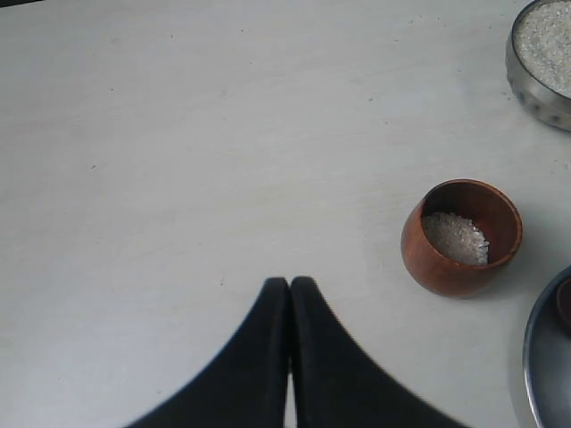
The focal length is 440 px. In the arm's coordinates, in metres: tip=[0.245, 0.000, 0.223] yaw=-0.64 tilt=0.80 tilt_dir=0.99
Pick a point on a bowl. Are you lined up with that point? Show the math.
Bowl: pixel (539, 65)
Going straight down, the gripper lands at: (302, 369)
Offset right in the picture ≈ 0.209 m
Offset up in the picture ≈ 0.244 m
Picture right, in the arm's axes = (cos(yaw), sin(yaw)) = (cos(-0.64), sin(-0.64)) = (0.802, -0.597)
Picture up, in the arm's axes = (-sin(yaw), cos(yaw)) = (0.597, 0.802)
Move = offset right × picture right + offset up × picture up = 0.209 × (0.802, -0.597) + 0.244 × (0.597, 0.802) = (0.313, 0.071) m
Goal = tip + move = (0.245, 0.000) + (0.313, 0.071) = (0.558, 0.071) m
Distance to move = √(0.313² + 0.071²) = 0.321 m
Lined up (within 0.02 m)? 0.321 ≥ 0.02, so no
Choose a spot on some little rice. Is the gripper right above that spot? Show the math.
Little rice: pixel (456, 238)
Going straight down, the gripper lands at: (302, 369)
Offset right in the picture ≈ 0.123 m
Offset up in the picture ≈ 0.096 m
Picture right, in the arm's axes = (cos(yaw), sin(yaw)) = (cos(-0.64), sin(-0.64)) = (0.802, -0.597)
Picture up, in the arm's axes = (-sin(yaw), cos(yaw)) = (0.597, 0.802)
Move = offset right × picture right + offset up × picture up = 0.123 × (0.802, -0.597) + 0.096 × (0.597, 0.802) = (0.156, 0.004) m
Goal = tip + move = (0.245, 0.000) + (0.156, 0.004) = (0.401, 0.004) m
Distance to move = √(0.156² + 0.004²) = 0.156 m
Lined up (within 0.02 m)? 0.156 ≥ 0.02, so no
